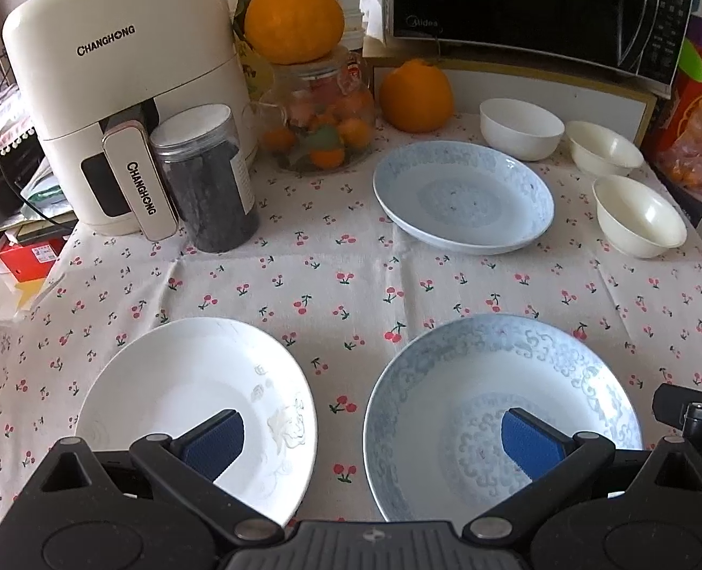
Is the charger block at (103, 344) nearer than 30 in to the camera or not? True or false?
I can't spot any charger block.

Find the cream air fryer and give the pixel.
(123, 94)

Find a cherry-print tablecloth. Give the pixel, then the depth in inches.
(365, 276), 12.9 in

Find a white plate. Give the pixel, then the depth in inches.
(187, 400), 10.1 in

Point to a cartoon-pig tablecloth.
I don't see any cartoon-pig tablecloth in this image.

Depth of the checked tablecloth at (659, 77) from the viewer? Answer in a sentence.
I don't see the checked tablecloth anywhere in the frame.

